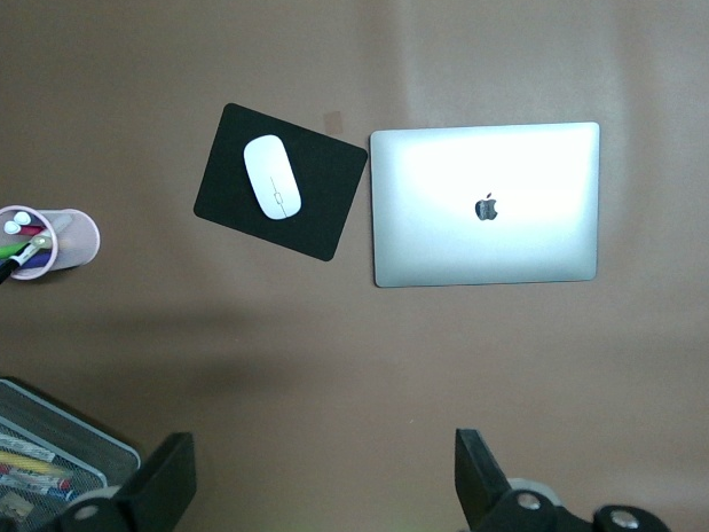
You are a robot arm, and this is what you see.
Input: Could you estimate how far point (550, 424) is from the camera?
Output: 63.9 cm
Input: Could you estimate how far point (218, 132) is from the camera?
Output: 61.1 cm
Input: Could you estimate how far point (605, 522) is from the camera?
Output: 9.4 cm
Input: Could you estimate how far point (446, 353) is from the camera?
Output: 63.3 cm
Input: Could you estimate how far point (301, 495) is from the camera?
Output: 66.7 cm
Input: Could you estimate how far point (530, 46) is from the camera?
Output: 58.3 cm
